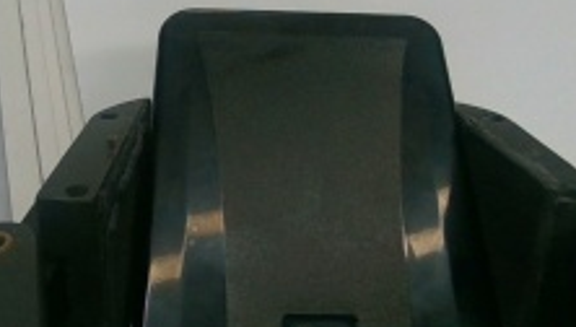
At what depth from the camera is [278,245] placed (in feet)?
0.26

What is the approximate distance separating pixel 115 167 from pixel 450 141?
5.1cm

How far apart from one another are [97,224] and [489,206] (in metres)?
0.05

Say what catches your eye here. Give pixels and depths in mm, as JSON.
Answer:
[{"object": "black eraser", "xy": [297, 214], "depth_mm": 80}]

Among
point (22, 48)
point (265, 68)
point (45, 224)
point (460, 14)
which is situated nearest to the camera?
point (45, 224)

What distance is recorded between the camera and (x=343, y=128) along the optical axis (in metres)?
0.09

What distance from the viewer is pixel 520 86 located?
0.15 m

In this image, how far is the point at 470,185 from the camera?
88 mm

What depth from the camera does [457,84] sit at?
0.474ft

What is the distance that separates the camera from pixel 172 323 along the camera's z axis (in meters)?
0.07

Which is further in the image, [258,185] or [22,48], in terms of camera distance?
[22,48]

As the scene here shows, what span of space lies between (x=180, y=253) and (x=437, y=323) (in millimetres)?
35

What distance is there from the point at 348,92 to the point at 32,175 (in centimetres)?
6.5

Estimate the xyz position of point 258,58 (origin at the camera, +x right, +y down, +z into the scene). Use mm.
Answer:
(-5, -17, 91)

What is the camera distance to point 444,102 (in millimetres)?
92

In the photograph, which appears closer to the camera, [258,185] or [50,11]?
[258,185]

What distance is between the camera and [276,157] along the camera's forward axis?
84 millimetres

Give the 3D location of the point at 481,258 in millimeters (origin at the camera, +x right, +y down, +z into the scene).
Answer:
(27, 13, 83)
